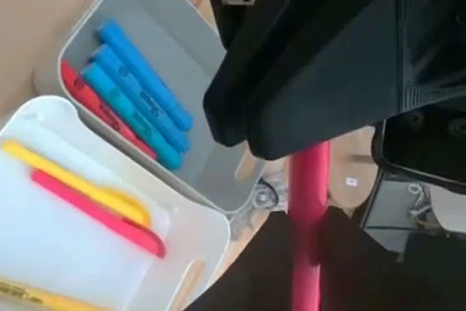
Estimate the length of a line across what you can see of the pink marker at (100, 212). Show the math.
Real size ≈ 13.6 cm
Opposite edges: (32, 171), (165, 251)
Size in the image = sqrt((165 - 32)^2 + (251 - 171)^2) = 155 px
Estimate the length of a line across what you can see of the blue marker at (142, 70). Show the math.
Real size ≈ 11.8 cm
Opposite edges: (102, 24), (191, 125)
Size in the image = sqrt((191 - 102)^2 + (125 - 24)^2) = 135 px
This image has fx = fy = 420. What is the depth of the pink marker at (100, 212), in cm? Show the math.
Distance from the camera = focal length * real size / size in the image = 420 * 13.6 / 155 = 36.9 cm
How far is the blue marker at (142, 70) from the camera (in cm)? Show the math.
Distance from the camera = focal length * real size / size in the image = 420 * 11.8 / 135 = 36.7 cm
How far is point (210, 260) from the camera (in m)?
0.37
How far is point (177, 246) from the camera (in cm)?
39.0
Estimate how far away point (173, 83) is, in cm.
40.4
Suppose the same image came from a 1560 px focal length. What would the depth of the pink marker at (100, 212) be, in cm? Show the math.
Distance from the camera = focal length * real size / size in the image = 1560 * 13.6 / 155 = 136.9 cm
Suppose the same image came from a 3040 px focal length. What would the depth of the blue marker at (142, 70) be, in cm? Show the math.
Distance from the camera = focal length * real size / size in the image = 3040 * 11.8 / 135 = 265.7 cm
